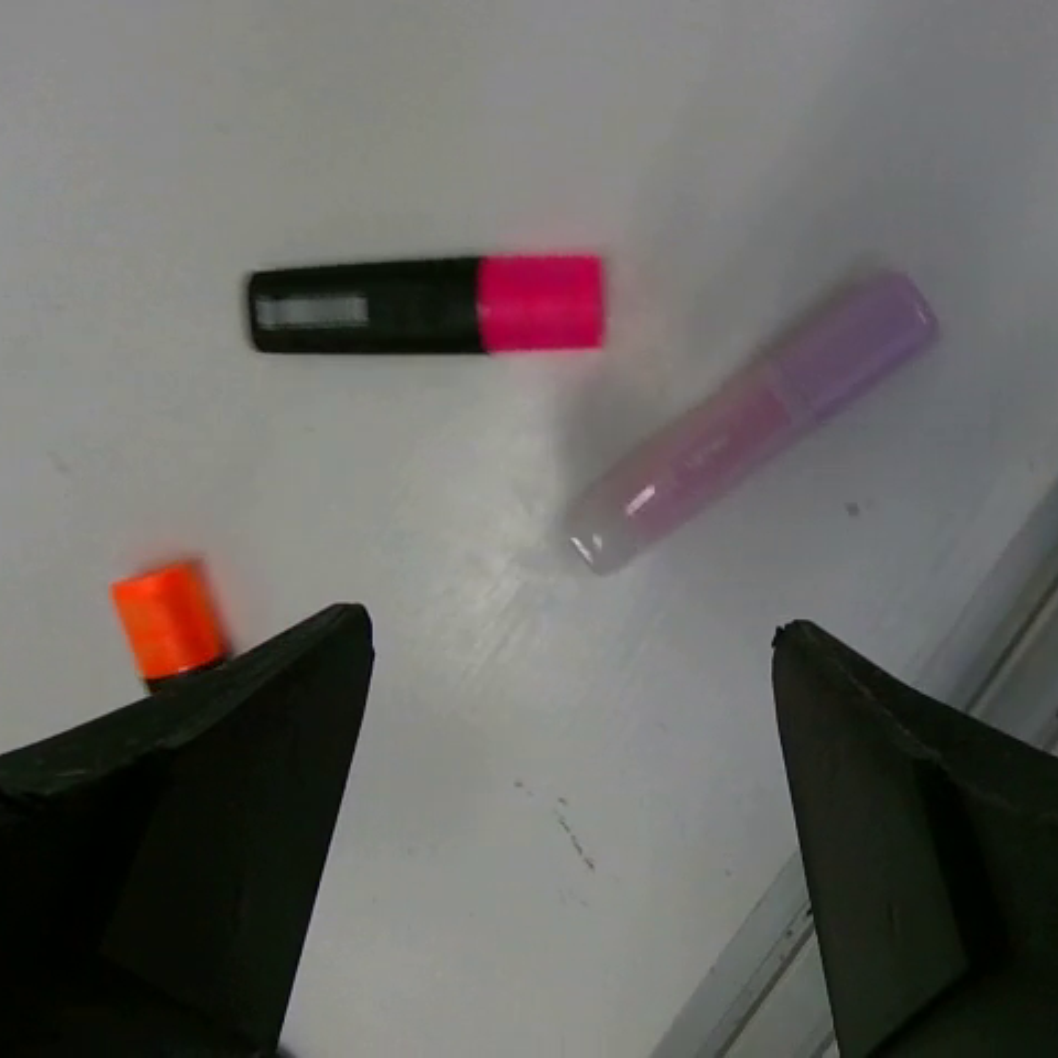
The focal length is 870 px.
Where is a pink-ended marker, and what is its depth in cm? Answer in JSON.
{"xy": [873, 329], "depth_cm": 23.4}
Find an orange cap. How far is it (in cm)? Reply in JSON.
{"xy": [164, 605], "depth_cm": 27.1}
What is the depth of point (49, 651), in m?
0.295
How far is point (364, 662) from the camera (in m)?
0.153
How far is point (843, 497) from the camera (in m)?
0.253
